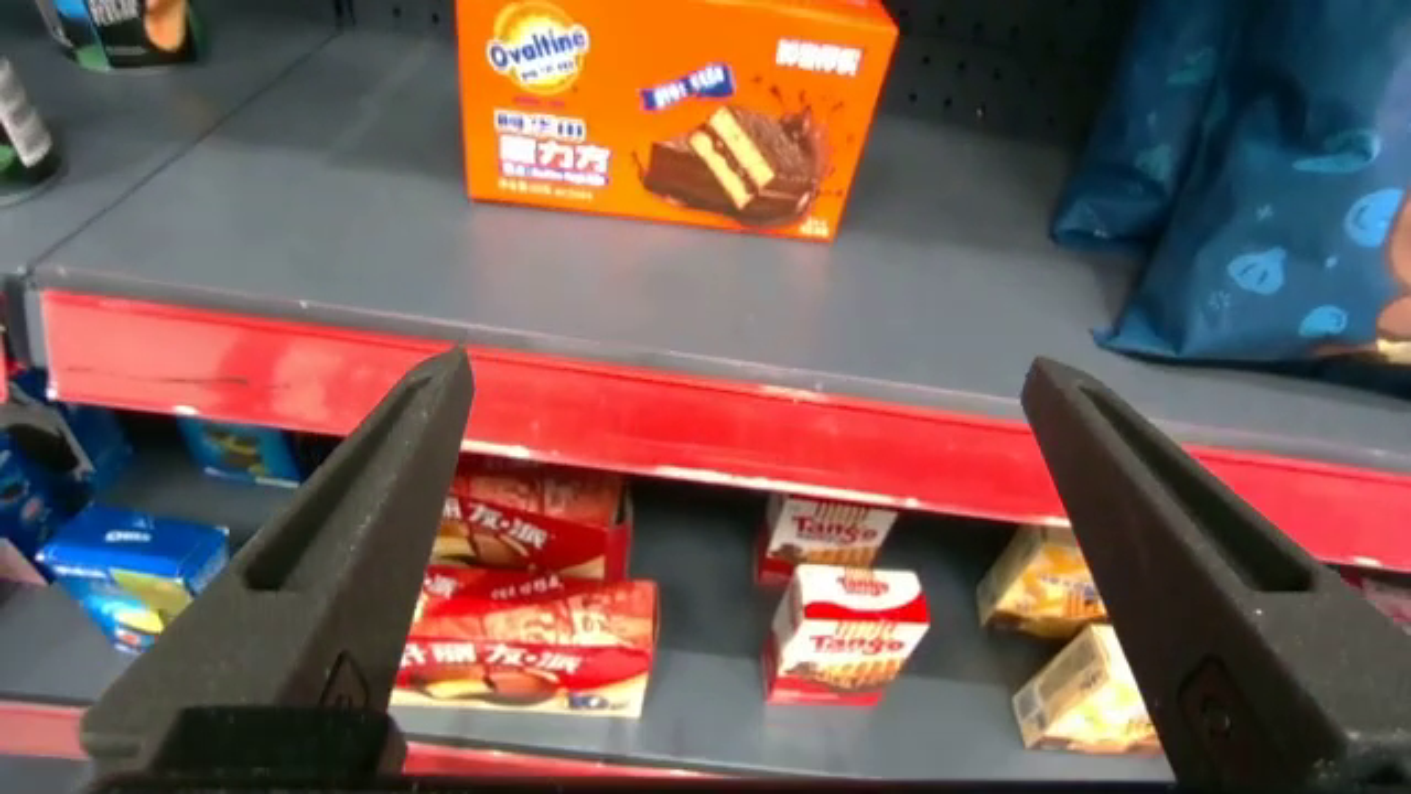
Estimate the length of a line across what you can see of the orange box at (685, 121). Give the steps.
Actual span ~ 17.7 cm
Edges: (461, 121), (871, 121)
Span in the image = 871 - 461 = 410 px
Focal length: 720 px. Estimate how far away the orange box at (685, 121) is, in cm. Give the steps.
Depth = focal length * actual span / span in the image = 720 * 17.7 / 410 = 31.1 cm
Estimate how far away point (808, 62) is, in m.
0.293
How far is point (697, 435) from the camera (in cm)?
27.8
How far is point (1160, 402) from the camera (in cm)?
28.8
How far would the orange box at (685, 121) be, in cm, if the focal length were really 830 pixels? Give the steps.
Depth = focal length * actual span / span in the image = 830 * 17.7 / 410 = 35.8 cm
